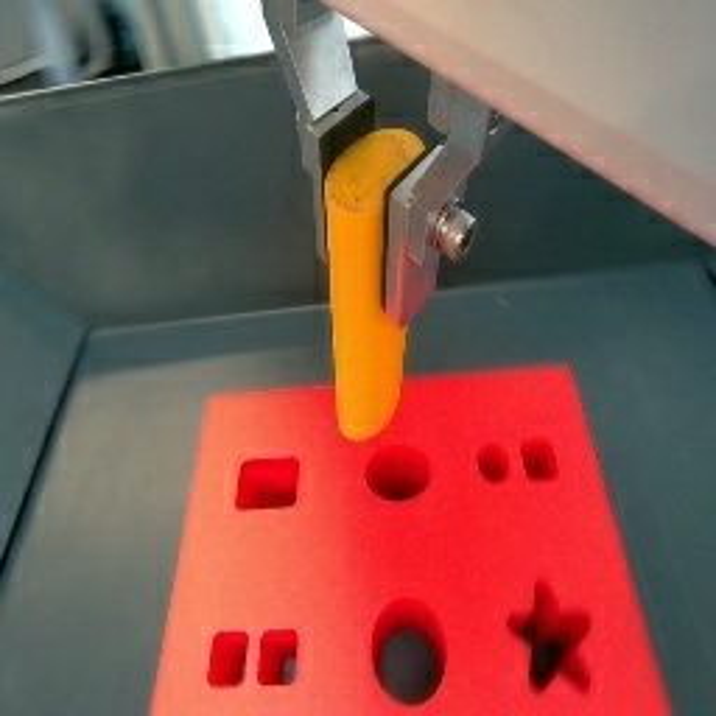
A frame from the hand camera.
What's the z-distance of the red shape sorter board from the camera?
The camera's distance to the red shape sorter board comes out to 0.221 meters.
